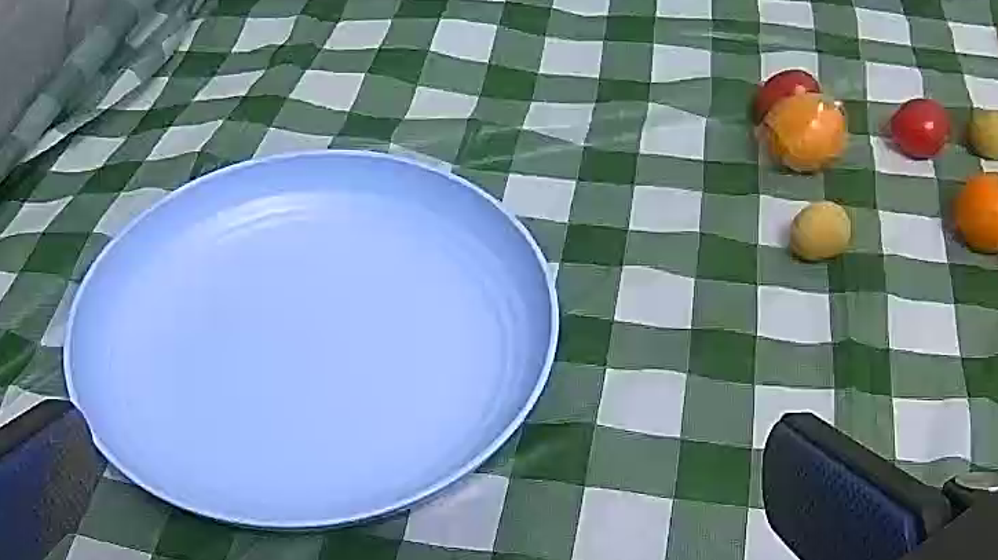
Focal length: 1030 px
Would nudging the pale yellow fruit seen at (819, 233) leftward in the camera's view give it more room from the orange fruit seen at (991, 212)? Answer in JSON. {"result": "yes"}
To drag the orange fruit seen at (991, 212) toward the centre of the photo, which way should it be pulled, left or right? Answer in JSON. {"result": "left"}
